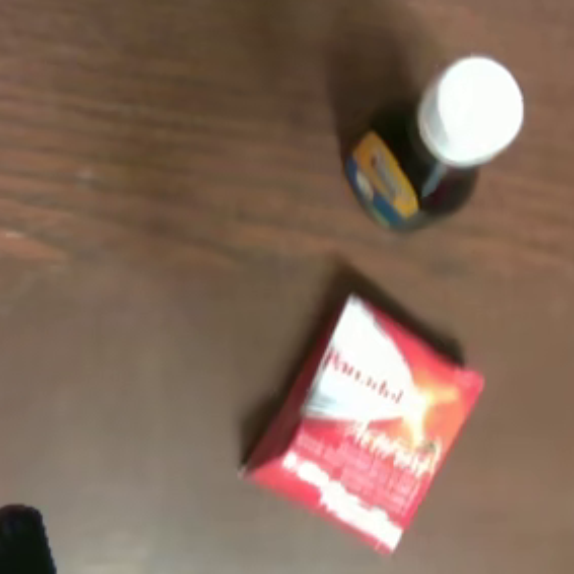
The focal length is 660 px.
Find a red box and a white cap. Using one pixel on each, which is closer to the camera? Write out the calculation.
Red box: pixel (366, 424), depth ≈ 26.9 cm
White cap: pixel (433, 140), depth ≈ 21.7 cm
Comparison: 21.7 < 26.9
Closer to the camera: white cap
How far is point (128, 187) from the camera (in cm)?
29.0
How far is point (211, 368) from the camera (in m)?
0.292
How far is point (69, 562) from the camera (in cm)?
27.4
